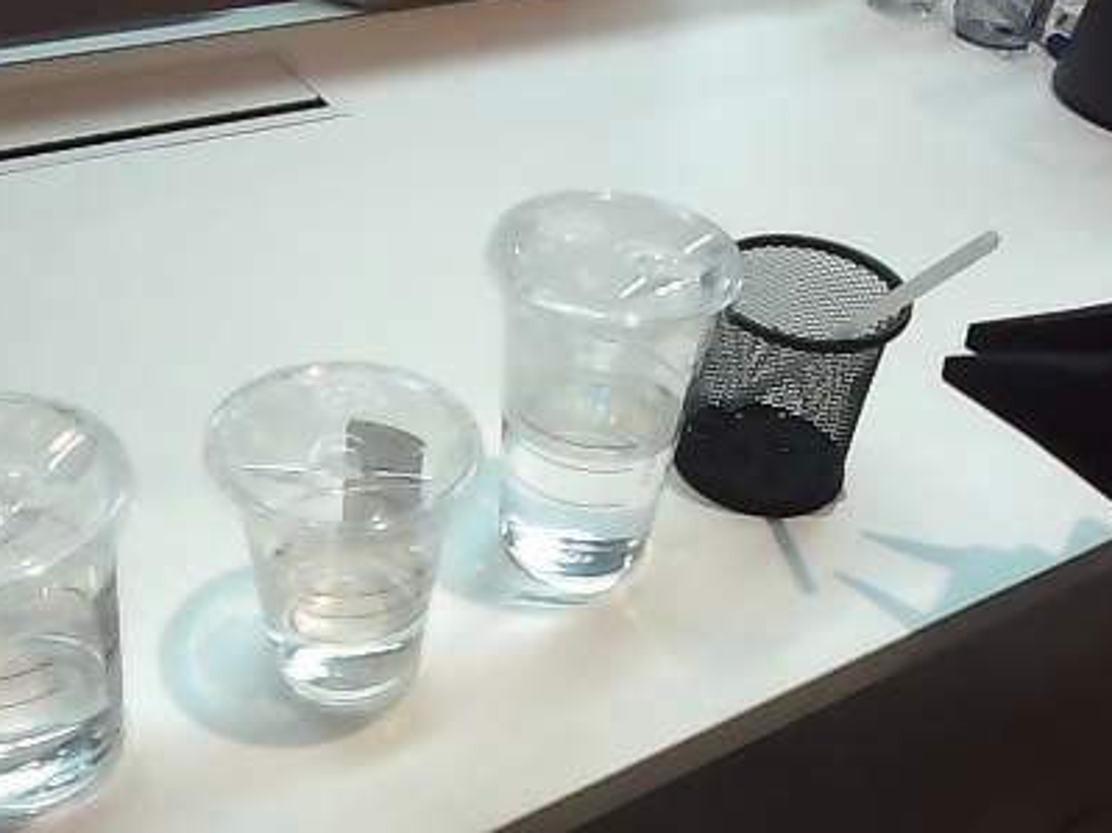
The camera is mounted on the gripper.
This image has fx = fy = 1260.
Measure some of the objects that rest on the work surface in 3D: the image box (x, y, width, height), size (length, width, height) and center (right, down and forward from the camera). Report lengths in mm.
clear plastic cup: [206, 362, 276, 351]; [86, 75, 111]; [-79, 51, 467] mm

